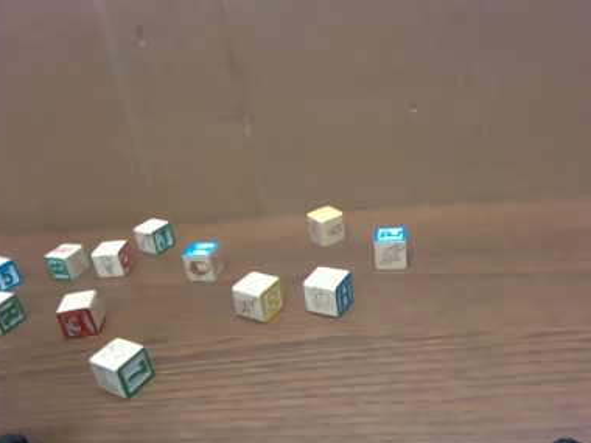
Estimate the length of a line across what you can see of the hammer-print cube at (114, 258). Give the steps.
Real size ≈ 4.2 cm
Edge pixels: (92, 258), (132, 258)
Apparent size = 132 - 92 = 40 px
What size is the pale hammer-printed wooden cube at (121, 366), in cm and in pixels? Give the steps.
Real size ≈ 4.4 cm
Edge pixels: (101, 387), (142, 347)
Apparent size = √((142 - 101)² + (387 - 347)²) = 57 px
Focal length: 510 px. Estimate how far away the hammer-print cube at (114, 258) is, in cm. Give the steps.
Depth = focal length · real size / apparent size = 510 · 4.2 / 40 = 53.5 cm
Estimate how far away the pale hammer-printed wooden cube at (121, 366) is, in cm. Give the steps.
Depth = focal length · real size / apparent size = 510 · 4.4 / 57 = 39.4 cm
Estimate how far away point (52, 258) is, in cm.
55.1
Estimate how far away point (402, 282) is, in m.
0.464
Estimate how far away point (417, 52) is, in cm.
52.5
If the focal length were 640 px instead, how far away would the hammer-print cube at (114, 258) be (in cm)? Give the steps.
Depth = focal length · real size / apparent size = 640 · 4.2 / 40 = 67.2 cm
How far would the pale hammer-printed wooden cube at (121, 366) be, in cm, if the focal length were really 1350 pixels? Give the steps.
Depth = focal length · real size / apparent size = 1350 · 4.4 / 57 = 104.2 cm
